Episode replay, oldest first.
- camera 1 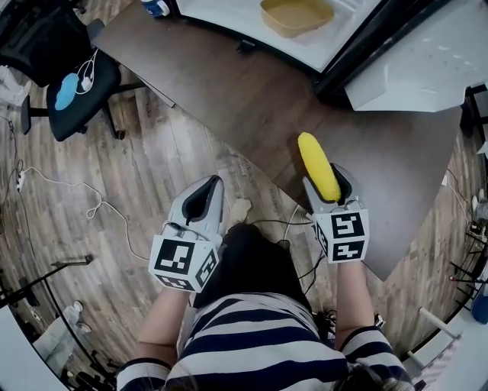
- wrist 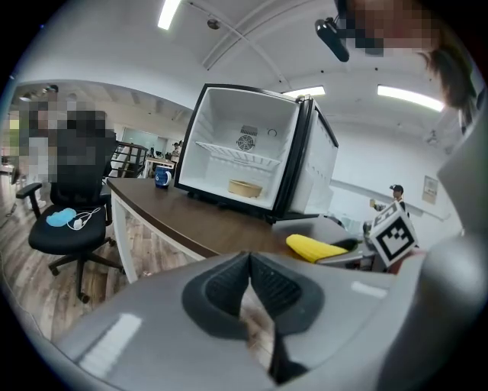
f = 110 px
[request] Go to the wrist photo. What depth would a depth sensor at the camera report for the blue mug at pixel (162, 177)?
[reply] ~43 cm
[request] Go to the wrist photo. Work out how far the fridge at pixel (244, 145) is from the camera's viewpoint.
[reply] ~58 cm
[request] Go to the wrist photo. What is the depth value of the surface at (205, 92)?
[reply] ~37 cm
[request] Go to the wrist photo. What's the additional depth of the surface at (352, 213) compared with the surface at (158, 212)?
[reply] ~196 cm
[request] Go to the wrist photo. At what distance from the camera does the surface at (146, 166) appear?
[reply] ~246 cm
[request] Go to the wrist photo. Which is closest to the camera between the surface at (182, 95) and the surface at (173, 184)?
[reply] the surface at (173, 184)
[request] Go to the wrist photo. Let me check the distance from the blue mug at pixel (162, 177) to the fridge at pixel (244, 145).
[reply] ~43 cm
